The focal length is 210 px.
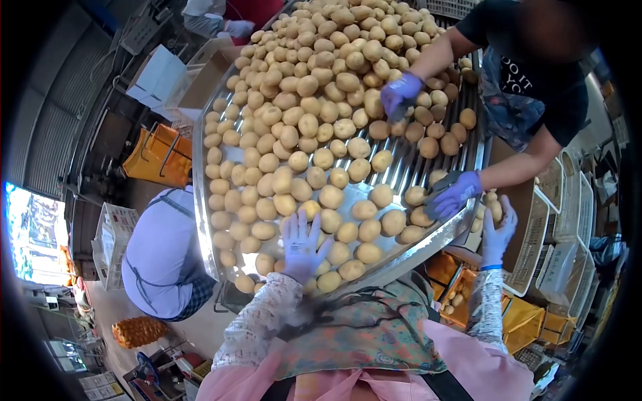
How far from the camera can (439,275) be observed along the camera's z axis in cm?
89.2

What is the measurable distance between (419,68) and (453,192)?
304mm

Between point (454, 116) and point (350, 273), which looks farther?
point (454, 116)

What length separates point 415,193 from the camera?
484 millimetres

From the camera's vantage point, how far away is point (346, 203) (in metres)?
0.579

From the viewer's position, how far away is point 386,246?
1.696 feet

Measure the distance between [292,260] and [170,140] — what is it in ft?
3.366

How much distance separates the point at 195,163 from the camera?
0.639 metres

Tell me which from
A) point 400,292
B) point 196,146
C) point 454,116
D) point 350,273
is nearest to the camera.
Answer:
point 400,292

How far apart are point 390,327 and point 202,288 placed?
0.793 metres

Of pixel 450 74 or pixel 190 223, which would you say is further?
pixel 190 223

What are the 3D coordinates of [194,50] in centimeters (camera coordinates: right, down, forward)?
(-171.7, -196.9, 187.8)

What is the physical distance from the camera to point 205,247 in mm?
579

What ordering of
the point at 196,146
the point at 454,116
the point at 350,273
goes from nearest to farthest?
the point at 350,273, the point at 454,116, the point at 196,146

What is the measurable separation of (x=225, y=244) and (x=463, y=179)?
68.9cm

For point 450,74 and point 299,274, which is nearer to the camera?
point 299,274

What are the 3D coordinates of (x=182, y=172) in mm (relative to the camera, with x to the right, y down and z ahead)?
(-977, -158, 1207)

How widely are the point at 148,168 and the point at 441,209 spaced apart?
150.2cm

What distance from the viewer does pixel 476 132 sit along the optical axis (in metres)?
0.502

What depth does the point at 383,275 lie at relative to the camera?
47.2 centimetres

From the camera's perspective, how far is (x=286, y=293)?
41.5 centimetres

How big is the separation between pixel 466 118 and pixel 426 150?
0.201m

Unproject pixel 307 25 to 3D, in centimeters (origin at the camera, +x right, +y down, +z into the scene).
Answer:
(-4.5, -55.9, 50.8)
